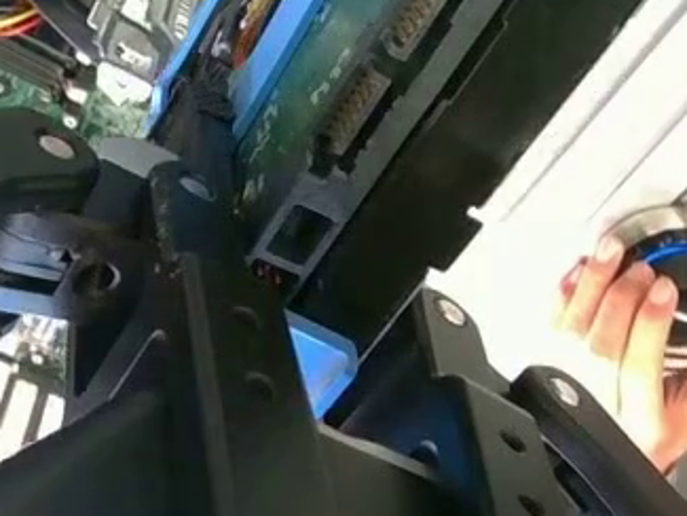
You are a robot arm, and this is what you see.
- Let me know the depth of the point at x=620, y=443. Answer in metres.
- 0.117 m
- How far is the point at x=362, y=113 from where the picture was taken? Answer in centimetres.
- 11.3 cm
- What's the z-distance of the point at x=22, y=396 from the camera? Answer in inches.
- 19.3 in
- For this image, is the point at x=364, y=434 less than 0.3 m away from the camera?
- yes
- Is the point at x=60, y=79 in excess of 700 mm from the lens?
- no
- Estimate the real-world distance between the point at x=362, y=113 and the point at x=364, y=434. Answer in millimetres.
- 44 mm
